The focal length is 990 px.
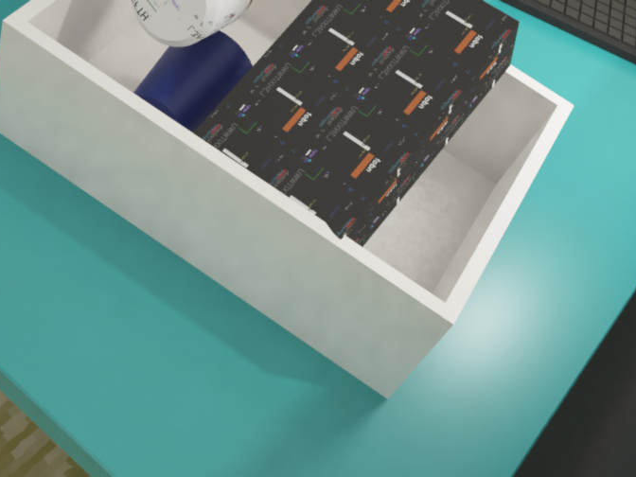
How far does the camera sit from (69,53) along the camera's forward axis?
733mm

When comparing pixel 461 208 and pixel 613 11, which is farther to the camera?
pixel 613 11

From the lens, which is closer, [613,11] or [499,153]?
[499,153]

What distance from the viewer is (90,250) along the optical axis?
30.81 inches

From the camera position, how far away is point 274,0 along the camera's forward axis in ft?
3.18

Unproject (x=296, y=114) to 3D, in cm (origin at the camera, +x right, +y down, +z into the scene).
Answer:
(-1.6, -9.4, 75.6)

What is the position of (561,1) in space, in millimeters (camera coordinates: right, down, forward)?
(290, -282, 1190)

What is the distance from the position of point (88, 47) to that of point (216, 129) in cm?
19.5

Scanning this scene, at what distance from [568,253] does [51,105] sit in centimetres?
50.7

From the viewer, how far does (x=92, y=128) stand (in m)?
0.76

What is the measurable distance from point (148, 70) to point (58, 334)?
295 millimetres

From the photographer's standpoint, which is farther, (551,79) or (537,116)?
(551,79)

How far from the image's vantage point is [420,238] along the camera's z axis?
908 millimetres

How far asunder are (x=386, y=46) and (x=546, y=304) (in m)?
0.30

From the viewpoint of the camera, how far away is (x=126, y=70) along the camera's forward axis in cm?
90.5

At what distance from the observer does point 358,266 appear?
71.6 cm

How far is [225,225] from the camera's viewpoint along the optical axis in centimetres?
75.7
